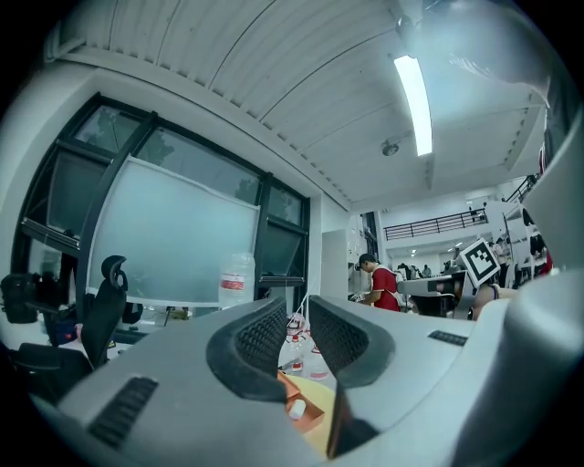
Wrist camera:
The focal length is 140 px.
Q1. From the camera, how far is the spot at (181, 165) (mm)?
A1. It's 1118 millimetres away.

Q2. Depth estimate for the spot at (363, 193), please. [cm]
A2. It's about 275.8 centimetres away.

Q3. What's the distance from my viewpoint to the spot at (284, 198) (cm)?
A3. I'd estimate 218.6 centimetres.

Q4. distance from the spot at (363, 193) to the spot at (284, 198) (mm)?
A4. 1787 millimetres

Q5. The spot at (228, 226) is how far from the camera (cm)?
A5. Estimated at 144.3 centimetres.

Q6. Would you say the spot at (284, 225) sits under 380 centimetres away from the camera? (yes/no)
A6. yes

